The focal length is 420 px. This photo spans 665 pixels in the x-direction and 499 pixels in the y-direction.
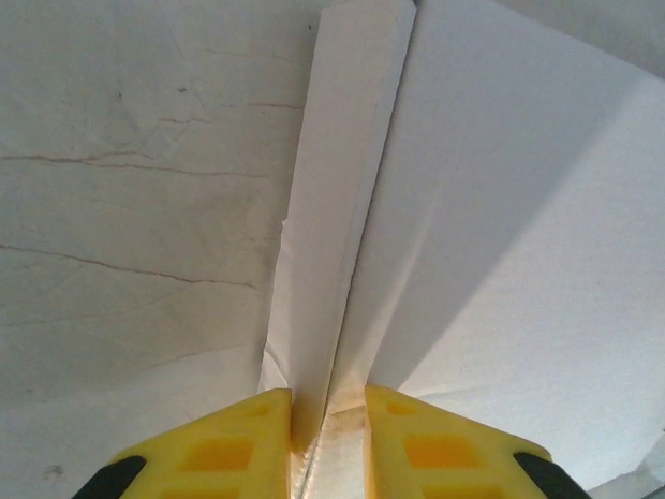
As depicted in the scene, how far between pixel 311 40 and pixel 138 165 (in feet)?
0.144

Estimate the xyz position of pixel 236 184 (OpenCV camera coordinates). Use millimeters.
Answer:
(-21, -14, 92)

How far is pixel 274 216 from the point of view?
0.099 metres

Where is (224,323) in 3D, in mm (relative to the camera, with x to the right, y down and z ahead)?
(-26, 18, 102)

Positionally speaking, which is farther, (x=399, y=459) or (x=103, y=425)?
(x=103, y=425)

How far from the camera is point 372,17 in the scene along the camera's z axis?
8.3 cm

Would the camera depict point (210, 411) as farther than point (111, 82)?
Yes

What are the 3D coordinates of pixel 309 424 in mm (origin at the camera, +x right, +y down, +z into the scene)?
(-5, 41, 98)

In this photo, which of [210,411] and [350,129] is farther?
[210,411]

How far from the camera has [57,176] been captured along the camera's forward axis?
0.247 ft

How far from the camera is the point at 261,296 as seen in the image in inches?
4.12

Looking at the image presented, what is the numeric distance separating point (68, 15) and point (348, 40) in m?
0.050

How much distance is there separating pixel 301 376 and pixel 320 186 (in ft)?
0.149

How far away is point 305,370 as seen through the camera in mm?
100

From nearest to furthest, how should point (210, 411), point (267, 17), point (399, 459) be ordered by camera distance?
point (399, 459) < point (267, 17) < point (210, 411)

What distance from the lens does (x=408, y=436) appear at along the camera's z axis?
70 millimetres

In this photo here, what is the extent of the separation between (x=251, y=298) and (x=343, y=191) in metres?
0.036

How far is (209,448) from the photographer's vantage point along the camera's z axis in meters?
0.070

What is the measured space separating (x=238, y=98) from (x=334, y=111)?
20 mm

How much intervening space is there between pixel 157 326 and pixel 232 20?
66mm

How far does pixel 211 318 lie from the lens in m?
0.100

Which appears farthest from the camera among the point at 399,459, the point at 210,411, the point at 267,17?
the point at 210,411

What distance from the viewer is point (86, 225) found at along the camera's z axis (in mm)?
80
